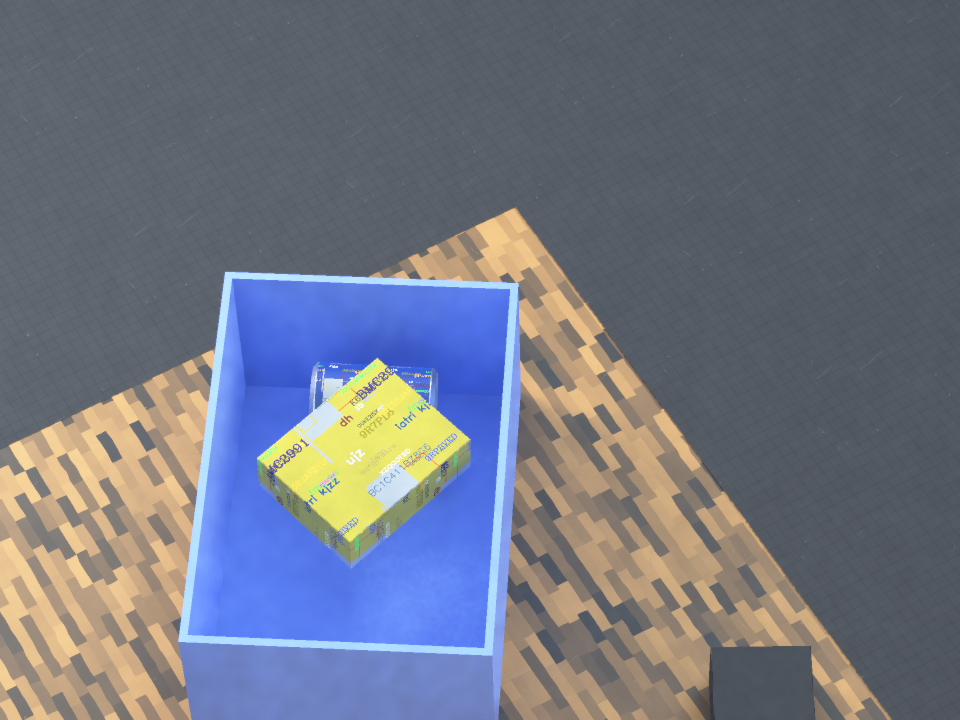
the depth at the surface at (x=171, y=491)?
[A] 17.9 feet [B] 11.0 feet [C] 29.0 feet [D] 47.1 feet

B

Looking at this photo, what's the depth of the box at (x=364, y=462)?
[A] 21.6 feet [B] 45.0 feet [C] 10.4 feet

C

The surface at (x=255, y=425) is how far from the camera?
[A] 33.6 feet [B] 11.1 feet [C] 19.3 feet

B

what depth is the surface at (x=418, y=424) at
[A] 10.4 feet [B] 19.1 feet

A

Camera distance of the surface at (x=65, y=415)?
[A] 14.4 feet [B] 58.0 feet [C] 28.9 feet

A

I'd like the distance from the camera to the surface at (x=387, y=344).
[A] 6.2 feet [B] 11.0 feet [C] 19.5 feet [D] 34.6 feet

B

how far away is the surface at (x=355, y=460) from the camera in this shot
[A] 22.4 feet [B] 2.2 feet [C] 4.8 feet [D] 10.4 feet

D

